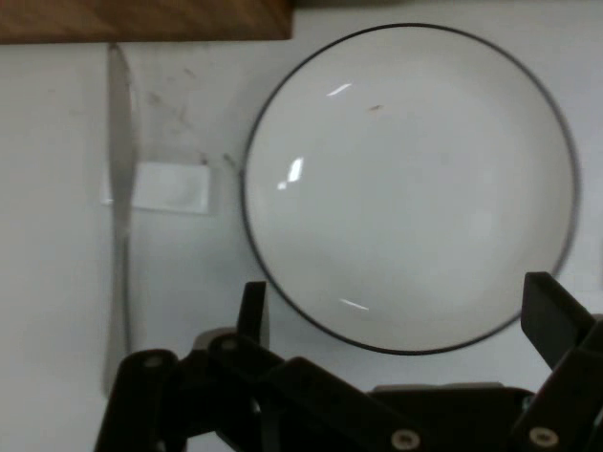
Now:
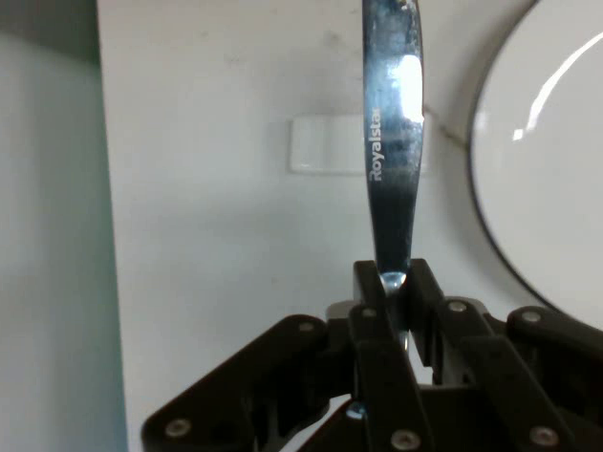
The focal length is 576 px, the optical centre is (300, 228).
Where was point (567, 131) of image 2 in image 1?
[325, 178]
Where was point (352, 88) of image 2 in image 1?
[168, 137]
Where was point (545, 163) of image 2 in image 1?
[308, 203]
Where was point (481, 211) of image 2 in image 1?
[256, 240]
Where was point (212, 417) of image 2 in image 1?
on the gripper
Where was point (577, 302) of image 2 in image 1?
[330, 314]
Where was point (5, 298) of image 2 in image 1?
out of view
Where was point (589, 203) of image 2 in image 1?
[342, 235]
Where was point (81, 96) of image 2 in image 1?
out of view
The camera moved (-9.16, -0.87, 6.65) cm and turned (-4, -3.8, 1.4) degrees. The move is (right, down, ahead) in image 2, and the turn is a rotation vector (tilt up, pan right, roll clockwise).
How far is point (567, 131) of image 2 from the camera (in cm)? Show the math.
Same point in image 1: (325, 178)
Lens distortion: small
Without the rotation = (325, 178) rotated by (4, 3.8, -1.4) degrees = (362, 136)
Disparity in x = 362 − 567 = -205 px
Pixels from centre = 362 − 300 = 62 px
Depth = (focal length × move right − pixels from centre × move ahead) ÷ disparity = (576 × (-9.16) − 62 × 6.65) ÷ (-205) = (-5276.16 − 412.3) ÷ (-205) = -5688.46 ÷ (-205) = 27.7 cm
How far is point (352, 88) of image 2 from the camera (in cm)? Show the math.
Same point in image 1: (168, 137)
Lens distortion: small
Without the rotation = (168, 137) rotated by (4, 3.8, -1.4) degrees = (204, 100)
Disparity in x = 204 − 352 = -148 px
Pixels from centre = 204 − 300 = -96 px
Depth = (focal length × move right − pixels from centre × move ahead) ÷ disparity = (576 × (-9.16) − (-96) × 6.65) ÷ (-148) = (-5276.16 − (-638.4)) ÷ (-148) = -4637.76 ÷ (-148) = 31.3 cm
